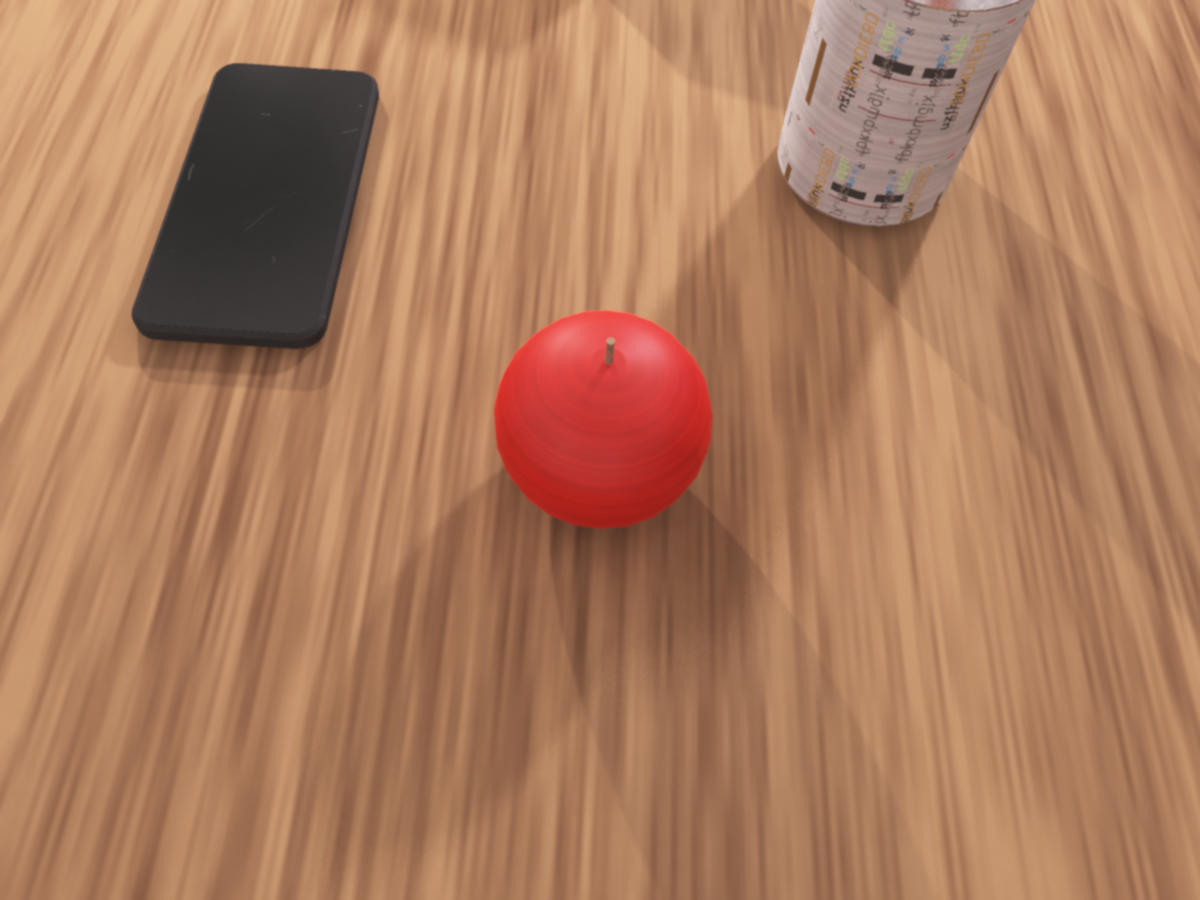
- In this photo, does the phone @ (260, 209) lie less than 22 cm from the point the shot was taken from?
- No.
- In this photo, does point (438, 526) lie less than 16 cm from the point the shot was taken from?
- No.
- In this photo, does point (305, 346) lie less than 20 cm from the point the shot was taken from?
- No.
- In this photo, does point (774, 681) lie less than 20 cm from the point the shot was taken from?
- No.
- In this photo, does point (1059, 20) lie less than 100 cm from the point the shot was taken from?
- Yes.
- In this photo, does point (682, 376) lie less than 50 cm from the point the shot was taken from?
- Yes.
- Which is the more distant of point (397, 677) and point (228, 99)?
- Point (228, 99).
